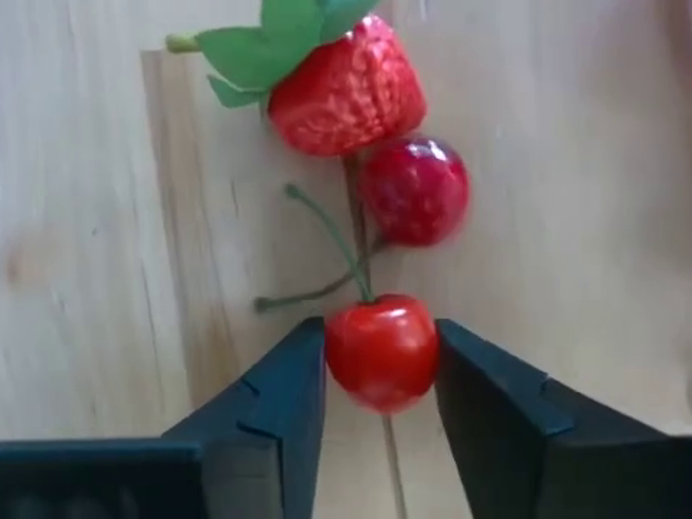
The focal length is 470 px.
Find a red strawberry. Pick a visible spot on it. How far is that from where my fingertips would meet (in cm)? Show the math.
Where the fingertips would meet: at (391, 338), depth ≈ 10.9 cm
Red strawberry: at (349, 103), depth ≈ 9.0 cm
Forward = object depth - fingertip depth = 9.0 - 10.9 = -1.9 cm
Right of the fingertips ≈ -1.0 cm
Down from the fingertips ≈ -4.8 cm
Distance = √(forward² + right² + down²) = √((-1.9)² + (-1.0)² + (-4.8)²) = 5.3 cm
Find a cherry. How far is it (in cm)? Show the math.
Position in the image: (413, 180)
Edge pixels: (388, 141), (445, 236)
Span in pixels = √((445 - 388)² + (236 - 141)²) = 111 px
Physical span ≈ 2.4 cm
Depth = focal length × physical span / span in pixels = 470 × 2.4 / 111 = 10.2 cm
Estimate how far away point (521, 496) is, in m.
0.067
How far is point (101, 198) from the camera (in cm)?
10.8
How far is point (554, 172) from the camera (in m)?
0.118
